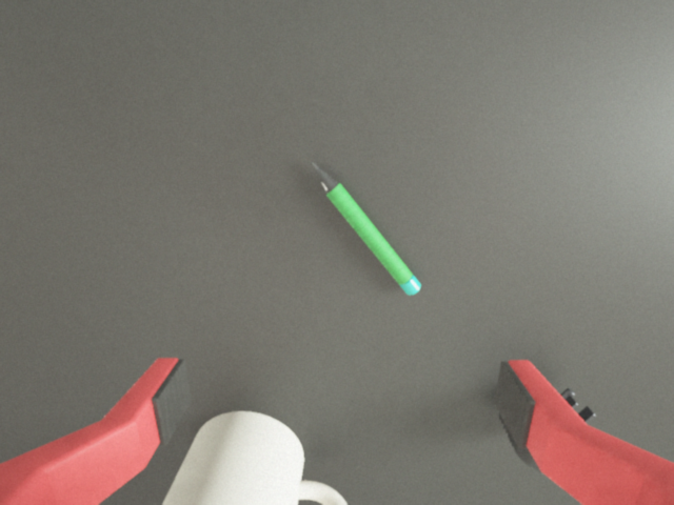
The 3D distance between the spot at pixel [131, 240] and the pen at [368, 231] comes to 13.1 cm.
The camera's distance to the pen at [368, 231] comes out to 18.8 cm.
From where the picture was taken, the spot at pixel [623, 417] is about 23.2 cm away.
